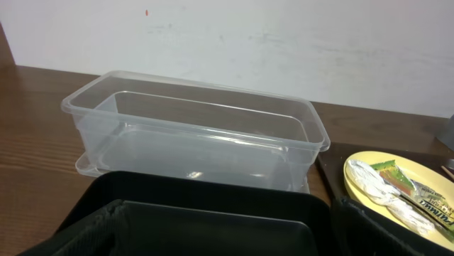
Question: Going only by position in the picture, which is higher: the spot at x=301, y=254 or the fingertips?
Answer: The fingertips are higher in the picture.

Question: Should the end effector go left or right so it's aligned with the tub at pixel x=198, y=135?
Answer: To center on the tub, the arm must translate left.

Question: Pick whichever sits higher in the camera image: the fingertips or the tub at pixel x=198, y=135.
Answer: The tub at pixel x=198, y=135 is higher in the camera image.

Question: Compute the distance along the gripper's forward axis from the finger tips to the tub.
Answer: Measured along the approach axis, the fingertips are short of the tub by 15.9 cm.

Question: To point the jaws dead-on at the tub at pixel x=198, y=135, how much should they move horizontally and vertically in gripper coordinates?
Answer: To line the gripper up with the tub at pixel x=198, y=135 in its own frame, it should move 3.3 cm to the left and 4.9 cm down.

